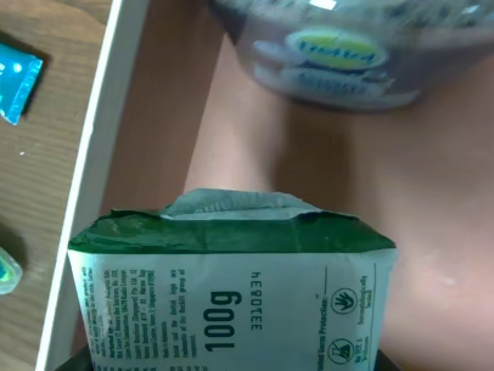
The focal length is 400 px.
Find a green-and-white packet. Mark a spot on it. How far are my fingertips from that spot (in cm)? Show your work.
Where the fingertips would meet: pixel (229, 362), depth ≈ 9.5 cm
Green-and-white packet: pixel (231, 281), depth ≈ 6.5 cm
Forward = object depth - fingertip depth = 6.5 - 9.5 = -3.0 cm
Right of the fingertips ≈ 0.1 cm
Down from the fingertips ≈ -2.4 cm
Total distance = √(forward² + right² + down²) = √((-3.0)² + 0.1² + (-2.4)²) = 3.8 cm
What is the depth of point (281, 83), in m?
0.15
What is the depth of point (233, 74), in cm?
17.8
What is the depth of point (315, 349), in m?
0.07
